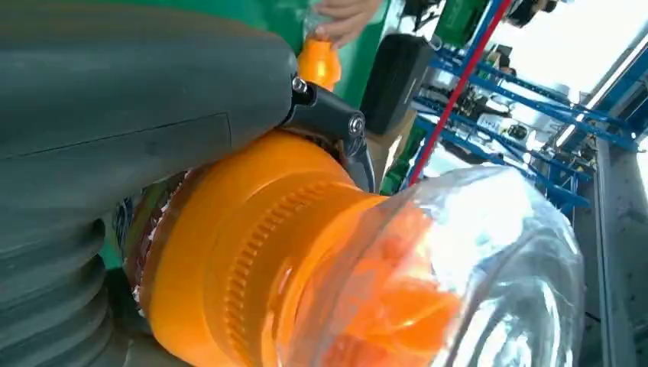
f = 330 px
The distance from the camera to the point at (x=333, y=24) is 444 millimeters.
